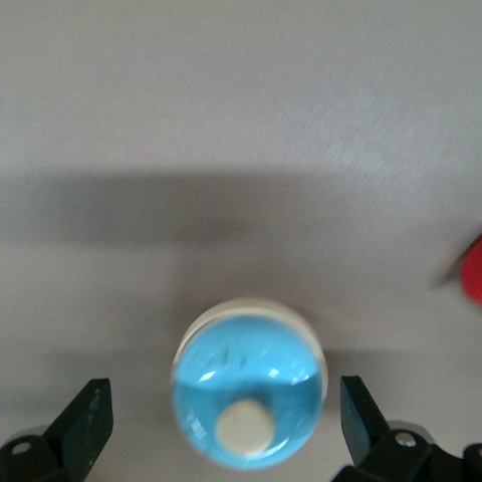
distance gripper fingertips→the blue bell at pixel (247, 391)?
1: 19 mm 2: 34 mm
2
